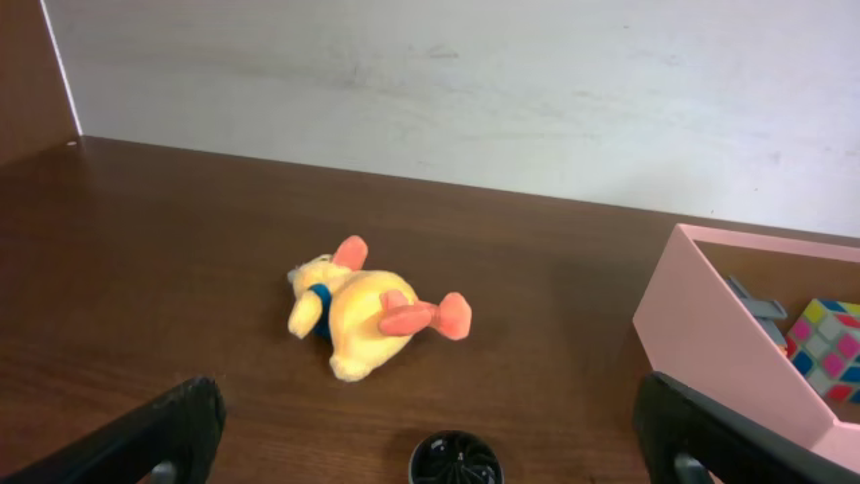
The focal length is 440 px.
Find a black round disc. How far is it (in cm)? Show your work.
Pixel: (452, 459)
Edge pixels: (411, 457), (495, 457)
Size in pixels = 495 - 411 = 84 px
Real size ≈ 4.7 cm
Depth = focal length × real size / size in pixels = 440 × 4.7 / 84 = 24.6 cm
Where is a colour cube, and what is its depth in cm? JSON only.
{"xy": [823, 340], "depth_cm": 33.0}
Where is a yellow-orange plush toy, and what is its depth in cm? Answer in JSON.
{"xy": [359, 307], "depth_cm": 29.8}
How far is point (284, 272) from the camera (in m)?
0.41
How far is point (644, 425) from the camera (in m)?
0.09
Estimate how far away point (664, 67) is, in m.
0.52
